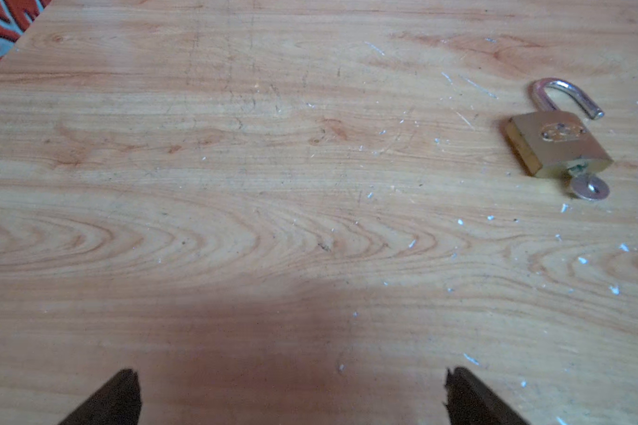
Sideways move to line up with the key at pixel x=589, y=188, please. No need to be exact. 18 centimetres to the right
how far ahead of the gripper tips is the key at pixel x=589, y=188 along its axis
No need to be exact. 11 centimetres
